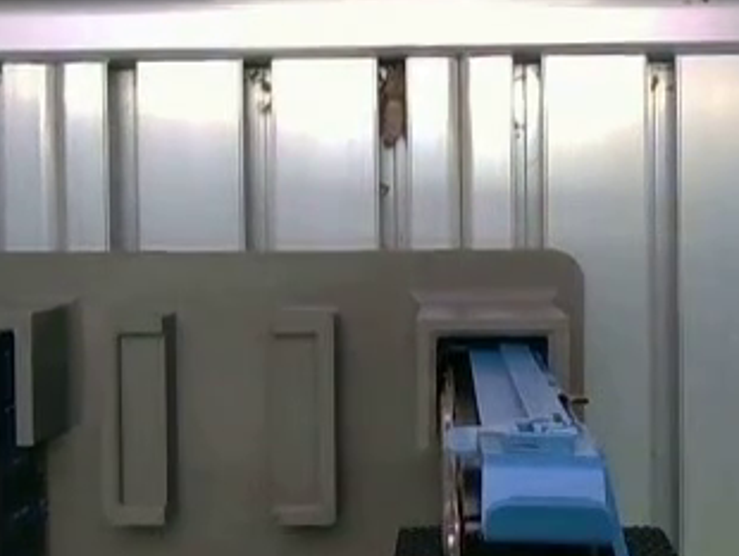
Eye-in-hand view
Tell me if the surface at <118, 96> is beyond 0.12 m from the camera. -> Yep.
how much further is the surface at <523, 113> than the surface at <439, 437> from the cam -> About 0.039 m.
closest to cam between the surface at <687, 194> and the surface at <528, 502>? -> The surface at <528, 502>.
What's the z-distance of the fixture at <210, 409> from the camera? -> About 0.280 m.
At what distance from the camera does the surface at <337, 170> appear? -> About 0.280 m.
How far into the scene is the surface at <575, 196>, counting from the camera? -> About 0.275 m.
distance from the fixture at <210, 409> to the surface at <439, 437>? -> About 0.075 m.
